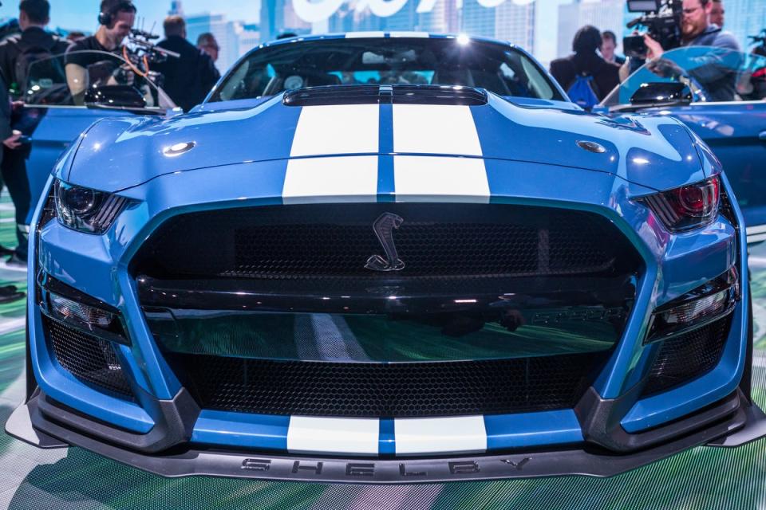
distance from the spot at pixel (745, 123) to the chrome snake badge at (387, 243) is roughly 8.5 feet
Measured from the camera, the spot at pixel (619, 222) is 9.1 feet away.
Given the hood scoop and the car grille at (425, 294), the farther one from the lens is the hood scoop.
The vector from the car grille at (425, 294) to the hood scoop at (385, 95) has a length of 3.0 feet.
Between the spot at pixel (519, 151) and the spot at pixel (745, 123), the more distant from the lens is the spot at pixel (745, 123).
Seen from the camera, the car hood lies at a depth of 9.8 feet.
